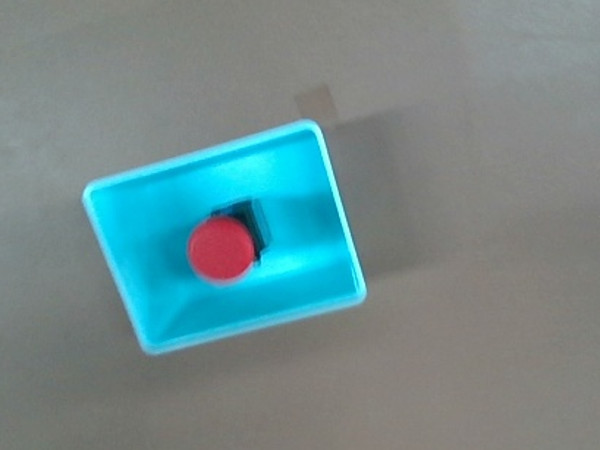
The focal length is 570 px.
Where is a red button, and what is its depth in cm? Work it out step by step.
Pixel: (219, 242)
Edges: (188, 248), (254, 248)
Span in the image = 254 - 188 = 66 px
Physical span ≈ 3.8 cm
Depth = focal length · physical span / span in the image = 570 · 3.8 / 66 = 32.8 cm
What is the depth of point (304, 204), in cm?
39.6
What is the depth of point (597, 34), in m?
0.36
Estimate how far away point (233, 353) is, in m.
0.43
